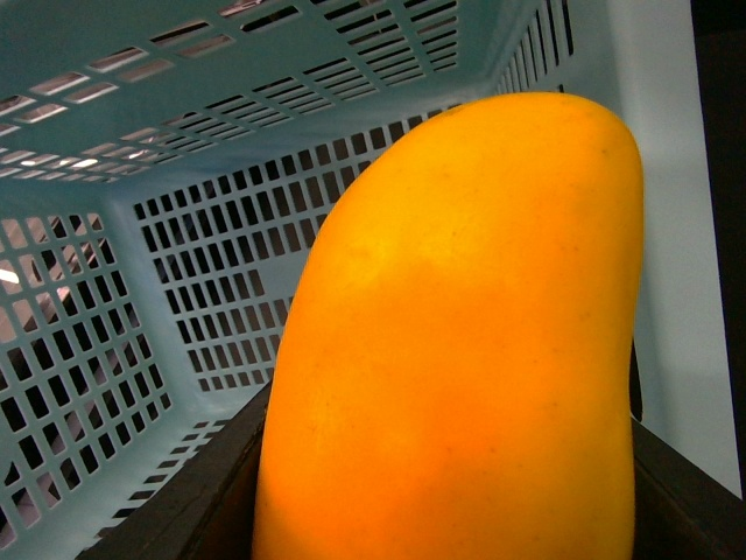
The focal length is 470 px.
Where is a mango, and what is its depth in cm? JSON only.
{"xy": [449, 411], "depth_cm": 6.2}
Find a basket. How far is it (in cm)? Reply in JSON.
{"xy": [184, 140], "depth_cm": 28.3}
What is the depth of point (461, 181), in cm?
6.7
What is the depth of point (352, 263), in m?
0.069
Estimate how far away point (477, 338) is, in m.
0.063
